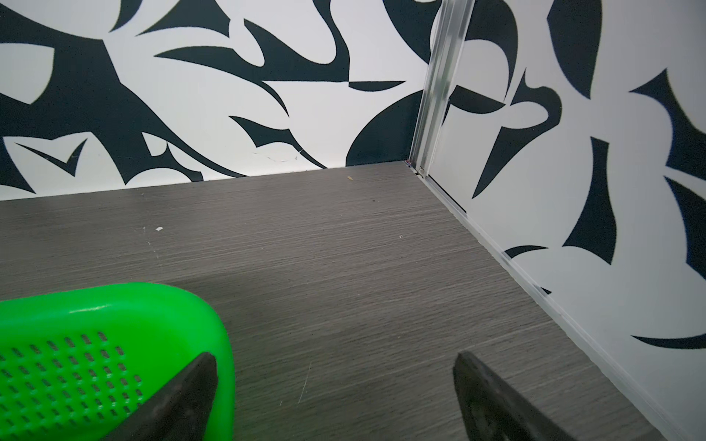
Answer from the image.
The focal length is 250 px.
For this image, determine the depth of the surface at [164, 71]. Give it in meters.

Somewhere near 0.352 m.

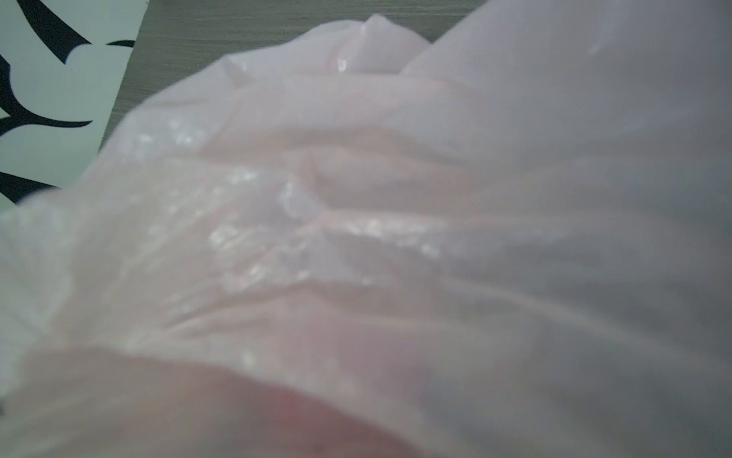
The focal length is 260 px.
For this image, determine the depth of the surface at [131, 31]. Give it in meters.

Somewhere near 0.383 m.

